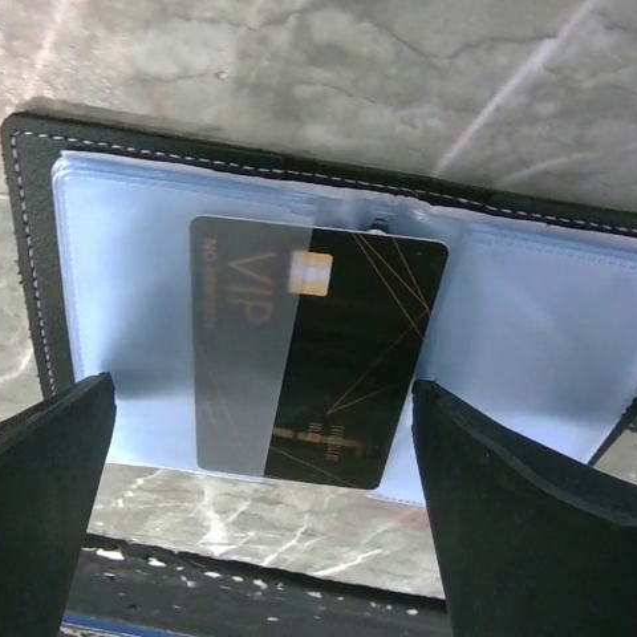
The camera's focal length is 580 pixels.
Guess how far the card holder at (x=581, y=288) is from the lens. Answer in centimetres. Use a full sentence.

In this image, the depth of the card holder at (x=581, y=288) is roughly 12.7 cm.

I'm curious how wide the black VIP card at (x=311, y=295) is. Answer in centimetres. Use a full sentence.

For the black VIP card at (x=311, y=295), the width is 5.5 cm.

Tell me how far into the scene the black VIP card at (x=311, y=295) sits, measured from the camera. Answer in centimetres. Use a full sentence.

The depth of the black VIP card at (x=311, y=295) is 13.2 cm.

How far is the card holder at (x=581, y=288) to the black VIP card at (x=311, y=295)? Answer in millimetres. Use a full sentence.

Taking depth into account, the card holder at (x=581, y=288) and the black VIP card at (x=311, y=295) are 60 mm apart.

